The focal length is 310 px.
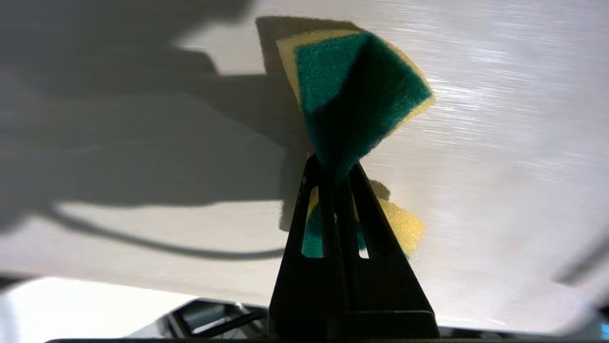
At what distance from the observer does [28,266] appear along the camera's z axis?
0.204m
